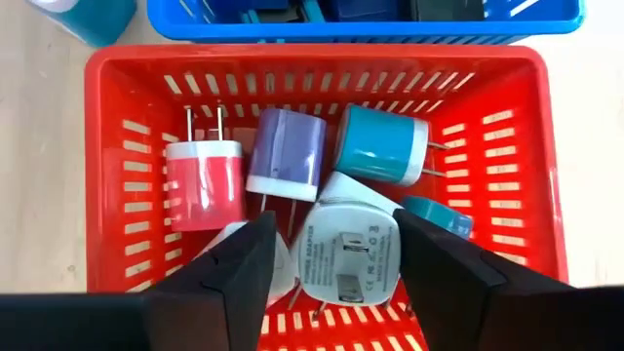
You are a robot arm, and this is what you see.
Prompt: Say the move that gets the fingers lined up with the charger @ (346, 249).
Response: right: 0.1 cm, down: 0.2 cm

